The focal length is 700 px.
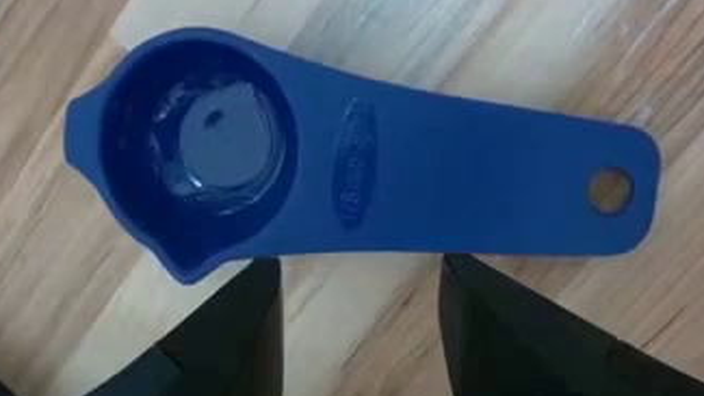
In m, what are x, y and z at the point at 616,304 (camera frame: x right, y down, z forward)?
(0.060, 0.024, 0.166)

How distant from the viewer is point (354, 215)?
0.153 m

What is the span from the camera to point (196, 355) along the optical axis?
0.234 feet

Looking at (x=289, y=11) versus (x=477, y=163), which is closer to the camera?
(x=477, y=163)

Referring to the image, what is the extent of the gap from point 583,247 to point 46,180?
0.142 meters

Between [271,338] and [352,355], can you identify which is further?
[352,355]

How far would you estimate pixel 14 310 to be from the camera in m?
0.199

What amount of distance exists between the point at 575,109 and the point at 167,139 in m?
0.097

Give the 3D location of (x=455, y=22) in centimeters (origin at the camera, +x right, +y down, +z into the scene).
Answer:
(2.4, -4.1, 16.5)

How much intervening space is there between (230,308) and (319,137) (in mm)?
74

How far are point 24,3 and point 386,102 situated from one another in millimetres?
111

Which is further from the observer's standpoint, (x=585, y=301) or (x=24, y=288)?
(x=24, y=288)

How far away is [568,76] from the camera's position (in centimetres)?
16.2

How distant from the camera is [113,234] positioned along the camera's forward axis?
7.47 inches

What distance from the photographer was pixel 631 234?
0.158 metres

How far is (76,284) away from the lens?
0.194 metres

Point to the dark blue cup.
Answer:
[224, 159]

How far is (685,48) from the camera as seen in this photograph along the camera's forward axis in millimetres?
156
